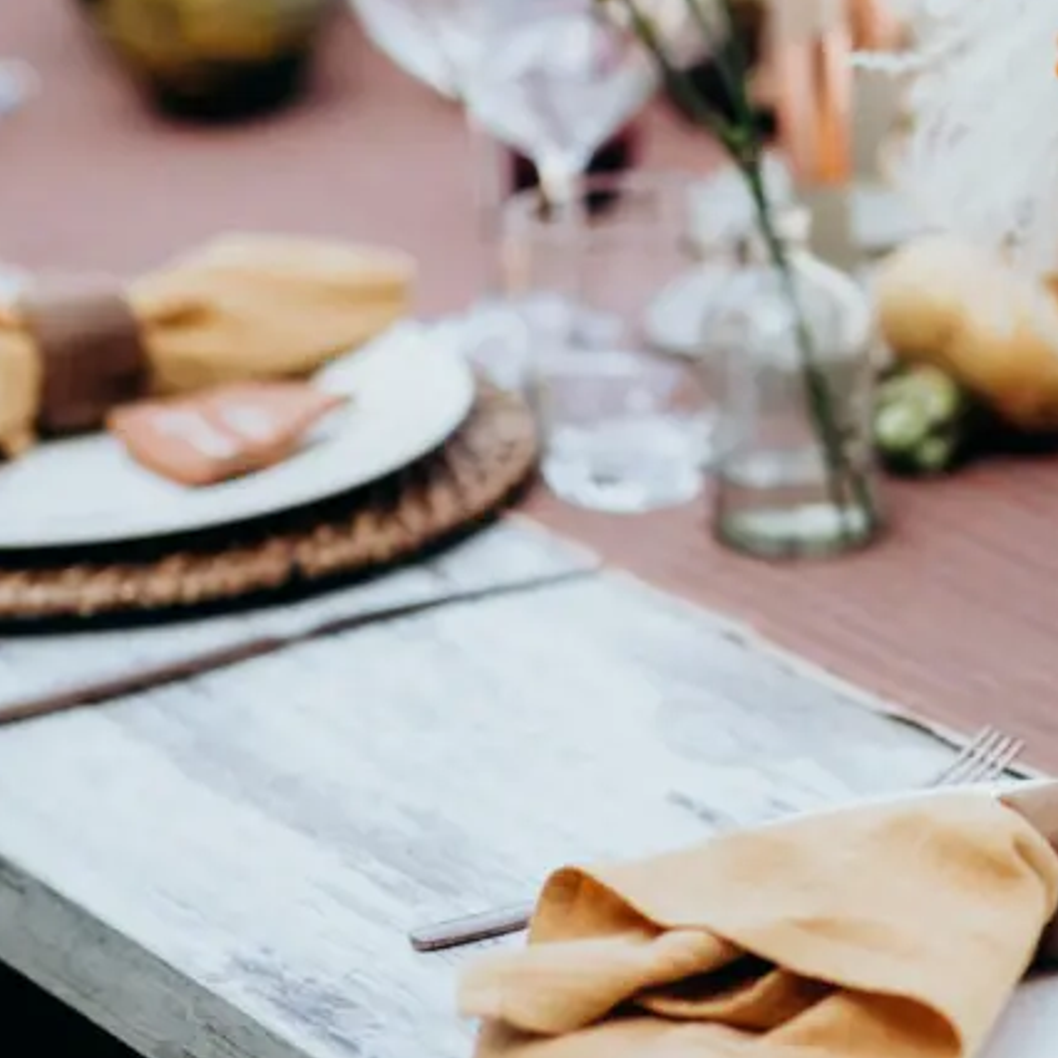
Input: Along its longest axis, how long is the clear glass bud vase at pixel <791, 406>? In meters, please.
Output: 0.11
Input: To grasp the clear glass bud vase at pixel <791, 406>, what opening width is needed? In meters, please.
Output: 0.05
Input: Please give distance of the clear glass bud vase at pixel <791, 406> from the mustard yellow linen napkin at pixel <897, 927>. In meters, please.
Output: 0.48
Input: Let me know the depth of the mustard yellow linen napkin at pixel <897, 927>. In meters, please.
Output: 1.31
